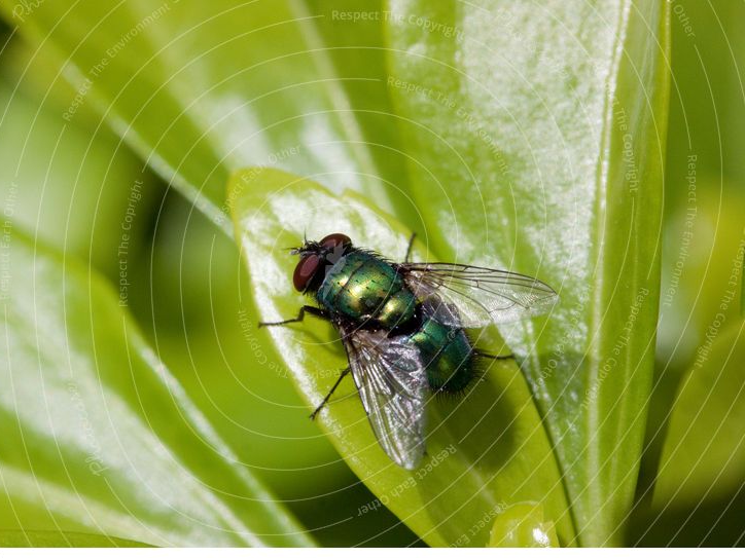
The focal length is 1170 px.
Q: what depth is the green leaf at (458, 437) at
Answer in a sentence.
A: The depth is 1.9 in.
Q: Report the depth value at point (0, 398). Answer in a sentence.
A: It's 1.9 in away.
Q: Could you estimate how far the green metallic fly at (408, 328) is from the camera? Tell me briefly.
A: 2.1 in, roughly.
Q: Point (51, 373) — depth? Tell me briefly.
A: Around 1.9 in.
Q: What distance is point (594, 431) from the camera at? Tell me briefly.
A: Maybe 1.8 in.
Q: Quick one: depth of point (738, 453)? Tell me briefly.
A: 1.9 in from the camera.
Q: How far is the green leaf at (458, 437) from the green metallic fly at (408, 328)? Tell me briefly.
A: Looks like 0.3 in.
